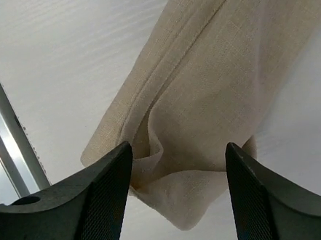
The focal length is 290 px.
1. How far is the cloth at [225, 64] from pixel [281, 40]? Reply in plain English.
In the real scene, the cloth at [225, 64] and pixel [281, 40] are separated by 4 cm, point to point.
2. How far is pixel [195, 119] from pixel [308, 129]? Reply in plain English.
In the real scene, pixel [195, 119] and pixel [308, 129] are separated by 8 cm, point to point.
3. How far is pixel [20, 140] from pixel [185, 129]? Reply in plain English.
In the real scene, pixel [20, 140] and pixel [185, 129] are separated by 13 cm, point to point.
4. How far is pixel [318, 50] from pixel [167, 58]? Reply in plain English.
In the real scene, pixel [318, 50] and pixel [167, 58] are separated by 10 cm, point to point.
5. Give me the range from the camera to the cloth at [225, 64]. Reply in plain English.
In this image, the depth of the cloth at [225, 64] is roughly 16 cm.
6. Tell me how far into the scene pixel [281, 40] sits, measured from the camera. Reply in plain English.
The range from the camera to pixel [281, 40] is 16 cm.
